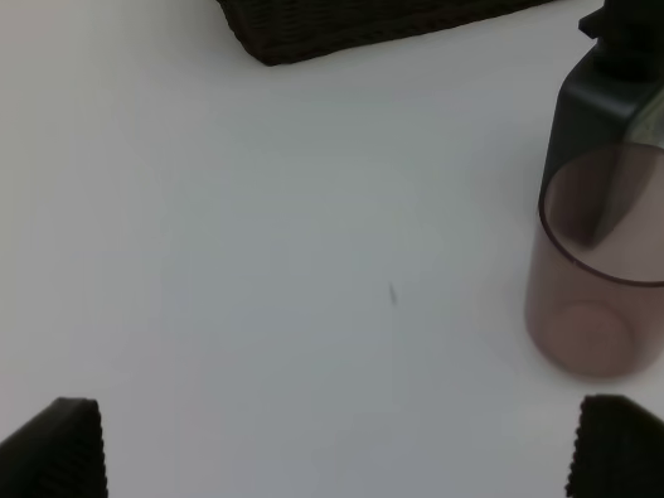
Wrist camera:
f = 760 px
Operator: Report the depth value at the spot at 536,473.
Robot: 345 millimetres
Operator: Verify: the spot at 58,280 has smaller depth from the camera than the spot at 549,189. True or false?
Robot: false
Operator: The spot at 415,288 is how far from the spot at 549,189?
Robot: 104 millimetres
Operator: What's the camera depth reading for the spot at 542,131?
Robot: 458 millimetres
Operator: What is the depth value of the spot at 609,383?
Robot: 367 millimetres
